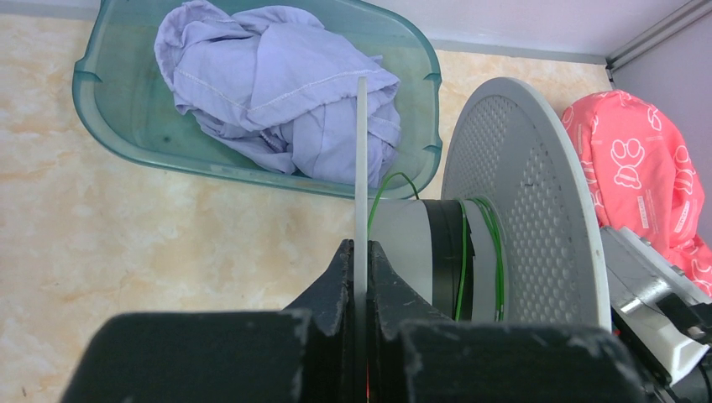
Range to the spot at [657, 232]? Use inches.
Maybe 17.4 in.
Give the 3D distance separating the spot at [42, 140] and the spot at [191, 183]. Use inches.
About 5.8 in.
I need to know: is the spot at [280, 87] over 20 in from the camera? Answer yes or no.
No.
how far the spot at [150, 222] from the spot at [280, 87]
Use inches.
I get 7.8 in.
